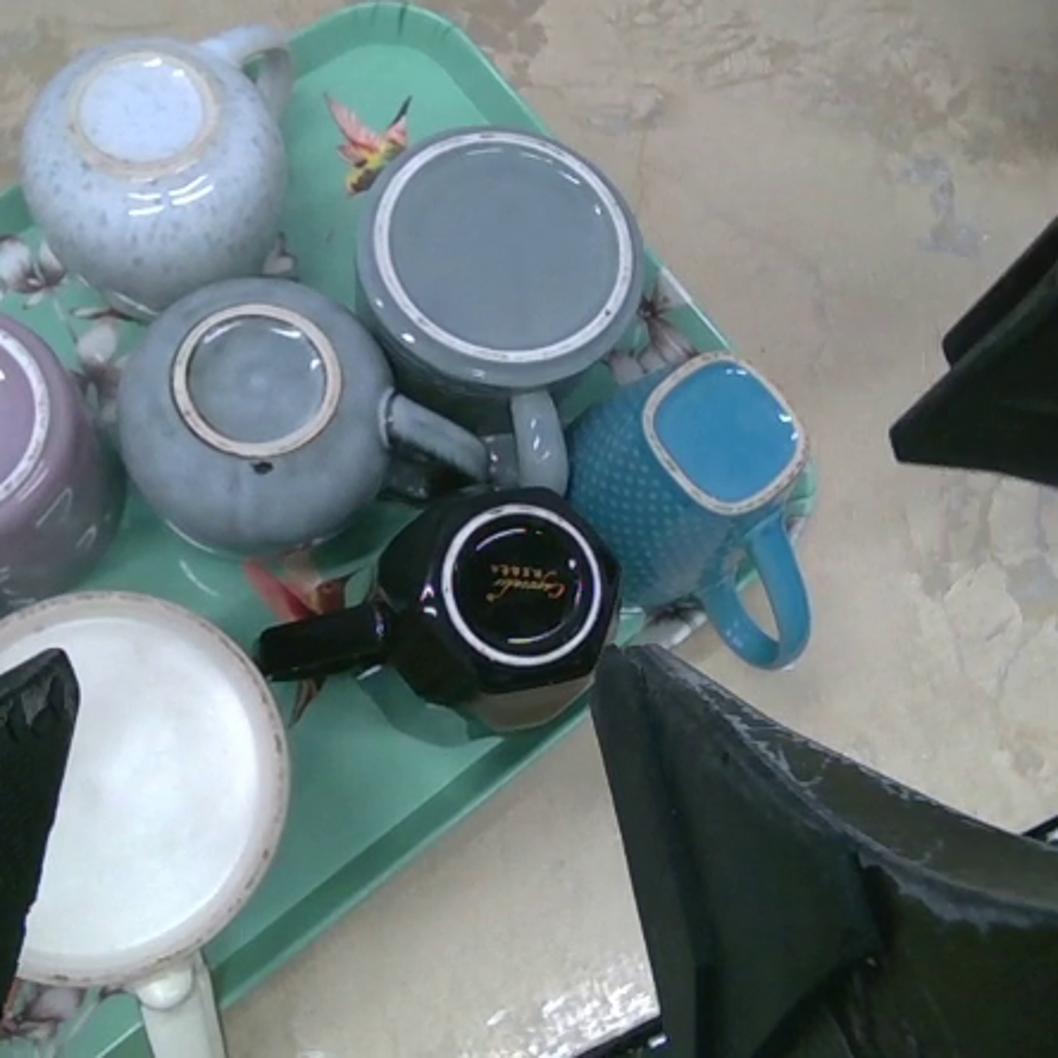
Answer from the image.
A tool is carried from the blue mug @ (687, 449) straight over to the large grey mug @ (496, 246). Does it head right or left in the picture? -> left
Listing the blue mug @ (687, 449) and the black mug @ (489, 611) by position from left to right, someone accidentally reversed the order. Which ended up first, the blue mug @ (687, 449) or the black mug @ (489, 611)? -> the blue mug
